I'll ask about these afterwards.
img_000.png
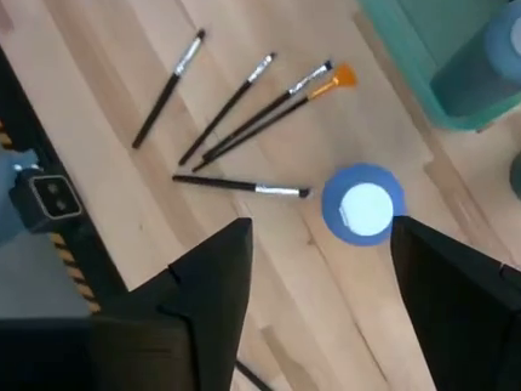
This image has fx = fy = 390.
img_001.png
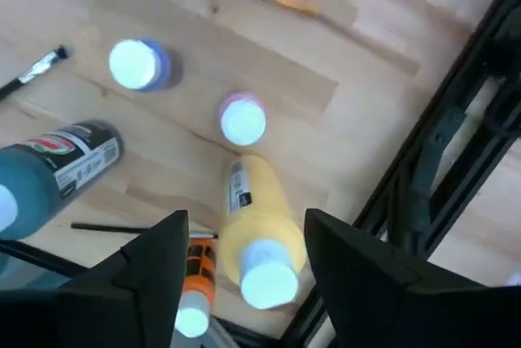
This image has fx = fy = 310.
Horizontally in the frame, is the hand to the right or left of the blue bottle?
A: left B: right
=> B: right
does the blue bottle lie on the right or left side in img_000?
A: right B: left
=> A: right
